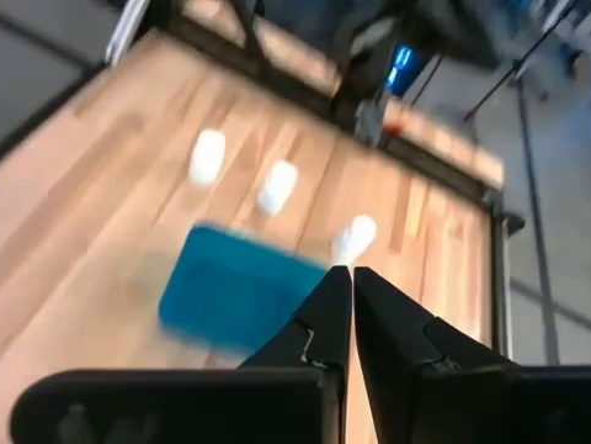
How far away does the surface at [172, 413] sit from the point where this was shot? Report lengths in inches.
About 1.4 in.
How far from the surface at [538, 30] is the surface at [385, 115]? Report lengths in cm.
About 296.6 cm.
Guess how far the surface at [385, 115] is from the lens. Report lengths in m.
About 0.818 m.
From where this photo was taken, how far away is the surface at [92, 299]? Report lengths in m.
About 0.458 m.
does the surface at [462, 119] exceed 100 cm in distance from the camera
Yep.
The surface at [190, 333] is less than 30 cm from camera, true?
Nope.
